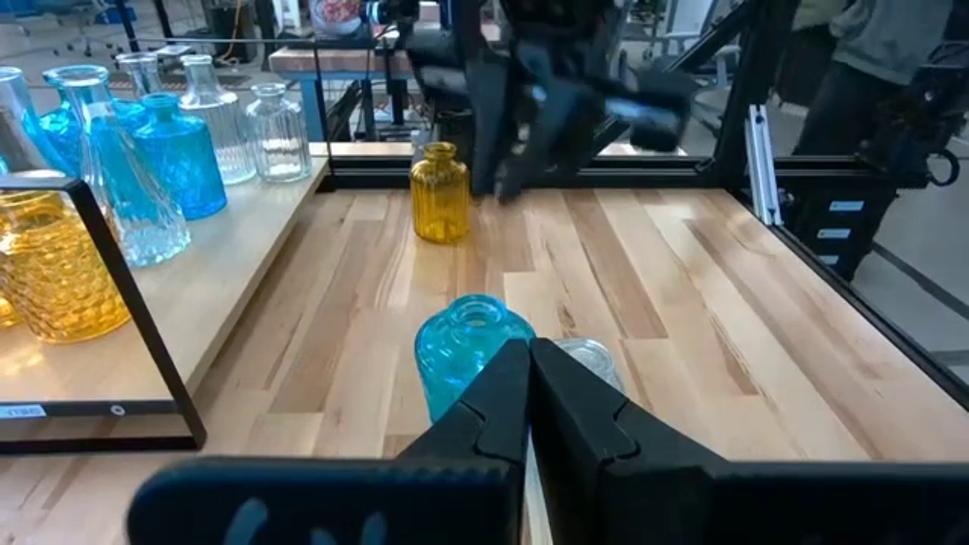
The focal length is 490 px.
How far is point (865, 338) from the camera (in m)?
0.407
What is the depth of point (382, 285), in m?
0.464
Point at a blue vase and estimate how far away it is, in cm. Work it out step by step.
Location: (468, 347)
Opposite edges: (421, 379), (506, 306)
Size in pixels = sqrt((506 - 421)^2 + (379 - 306)^2) = 112 px
Actual size: about 6.2 cm
Distance = focal length * actual size / size in pixels = 490 * 6.2 / 112 = 27.1 cm
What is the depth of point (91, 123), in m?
0.366
